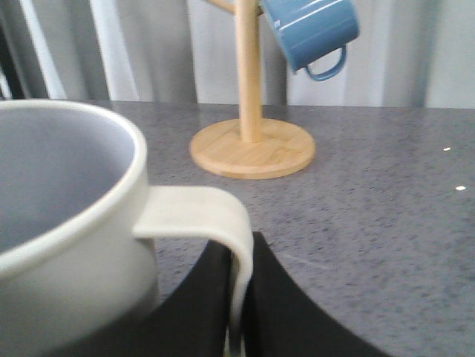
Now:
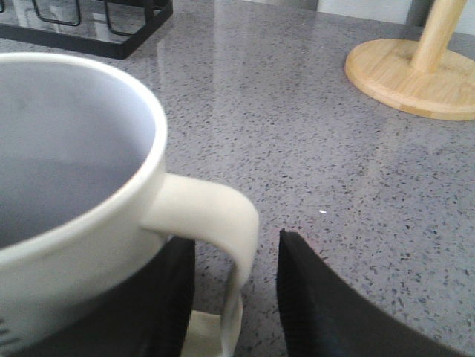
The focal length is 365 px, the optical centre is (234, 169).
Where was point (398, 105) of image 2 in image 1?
[219, 172]
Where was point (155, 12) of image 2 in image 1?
hidden
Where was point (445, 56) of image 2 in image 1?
[275, 126]
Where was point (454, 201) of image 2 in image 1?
hidden
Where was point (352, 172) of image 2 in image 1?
hidden
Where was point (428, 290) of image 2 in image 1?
hidden
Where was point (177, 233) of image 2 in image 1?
moved
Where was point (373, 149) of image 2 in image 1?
hidden
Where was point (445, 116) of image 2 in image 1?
[256, 176]
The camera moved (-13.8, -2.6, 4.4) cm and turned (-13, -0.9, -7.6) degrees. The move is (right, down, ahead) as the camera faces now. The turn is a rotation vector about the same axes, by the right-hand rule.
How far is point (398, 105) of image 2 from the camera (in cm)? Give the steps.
Match in image 1: (219, 172)
Lens distortion: small
Corrected for the turn = (219, 172) rotated by (13, 0.9, 7.6) degrees = (230, 86)
Parallax in x = 230 - 398 = -168 px
Pixels from centre = 230 - 234 = -4 px
Depth = (focal length · move right - pixels from centre · move ahead) / parallax = (365 · (-13.8) - (-4) · 4.4) / (-168) = (-5037 - (-17.6)) / (-168) = -5019.4 / (-168) = 29.9 cm
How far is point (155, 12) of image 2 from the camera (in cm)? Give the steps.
Match in image 1: hidden, so can't triangulate
Depth by eye ≈ 39.4 cm
